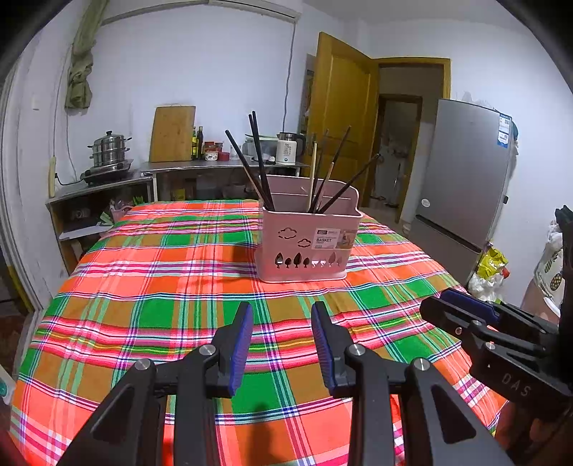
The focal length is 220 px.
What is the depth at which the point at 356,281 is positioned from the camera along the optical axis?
0.345m

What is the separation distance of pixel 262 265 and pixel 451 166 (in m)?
1.223

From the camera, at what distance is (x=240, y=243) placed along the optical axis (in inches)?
15.83

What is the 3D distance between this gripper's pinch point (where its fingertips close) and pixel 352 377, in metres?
0.072

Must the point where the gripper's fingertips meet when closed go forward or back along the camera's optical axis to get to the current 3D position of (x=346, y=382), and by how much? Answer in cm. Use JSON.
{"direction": "back", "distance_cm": 6.9}

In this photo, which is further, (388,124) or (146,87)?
(388,124)

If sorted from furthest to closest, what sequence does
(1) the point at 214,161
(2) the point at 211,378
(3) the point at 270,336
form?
1. (1) the point at 214,161
2. (3) the point at 270,336
3. (2) the point at 211,378

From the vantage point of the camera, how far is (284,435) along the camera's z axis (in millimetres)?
136

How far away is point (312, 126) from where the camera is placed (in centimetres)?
153.2

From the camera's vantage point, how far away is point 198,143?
4.718 feet

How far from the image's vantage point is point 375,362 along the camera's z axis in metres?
0.066

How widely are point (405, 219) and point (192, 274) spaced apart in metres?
3.265

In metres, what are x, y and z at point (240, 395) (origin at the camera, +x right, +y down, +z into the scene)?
(-0.039, 0.132, 0.167)

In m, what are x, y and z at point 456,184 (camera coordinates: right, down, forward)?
(0.951, -0.364, 0.894)

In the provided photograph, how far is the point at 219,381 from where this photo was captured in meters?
0.063

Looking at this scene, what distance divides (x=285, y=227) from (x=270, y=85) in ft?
6.055

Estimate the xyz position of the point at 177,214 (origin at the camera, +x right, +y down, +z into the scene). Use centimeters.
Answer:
(-27.1, -9.3, 51.1)

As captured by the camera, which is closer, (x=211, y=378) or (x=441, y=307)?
(x=211, y=378)

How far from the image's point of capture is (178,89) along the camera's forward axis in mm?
1179

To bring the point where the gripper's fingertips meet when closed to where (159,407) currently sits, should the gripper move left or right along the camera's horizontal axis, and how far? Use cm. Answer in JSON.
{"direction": "left", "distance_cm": 4.3}

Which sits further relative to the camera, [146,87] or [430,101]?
[430,101]

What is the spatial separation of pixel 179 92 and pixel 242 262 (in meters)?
1.637

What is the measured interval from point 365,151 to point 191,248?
2107mm

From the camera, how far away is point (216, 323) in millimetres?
240

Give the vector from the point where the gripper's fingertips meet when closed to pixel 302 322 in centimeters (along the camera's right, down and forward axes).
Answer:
(2.2, 5.3, 12.9)

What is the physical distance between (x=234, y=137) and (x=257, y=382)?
1800 millimetres

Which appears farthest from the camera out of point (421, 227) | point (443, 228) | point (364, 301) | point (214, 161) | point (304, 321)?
point (214, 161)
